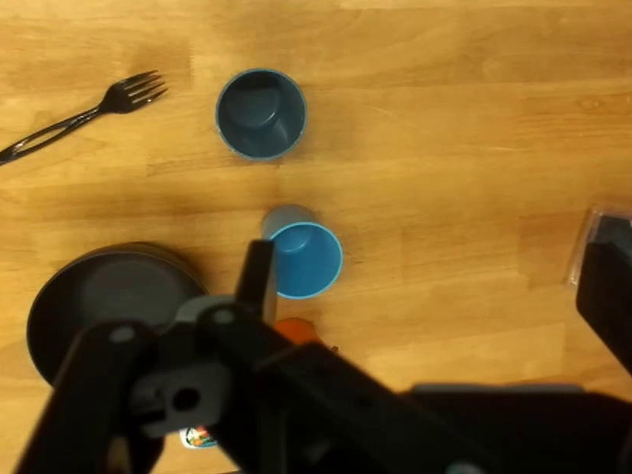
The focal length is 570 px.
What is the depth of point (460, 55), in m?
0.58
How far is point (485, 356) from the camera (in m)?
0.71
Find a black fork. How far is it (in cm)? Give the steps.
Pixel: (120, 99)
Endpoints: (2, 149), (162, 81)
Apparent size = √((162 - 2)² + (149 - 81)²) = 174 px
Physical size ≈ 15.8 cm
Distance from the camera = focal length × physical size / apparent size = 570 × 15.8 / 174 = 51.8 cm
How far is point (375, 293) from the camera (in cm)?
64.6
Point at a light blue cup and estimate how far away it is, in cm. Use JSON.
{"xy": [315, 262], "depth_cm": 56.7}
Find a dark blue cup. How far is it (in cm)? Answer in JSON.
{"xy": [261, 115], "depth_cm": 55.2}
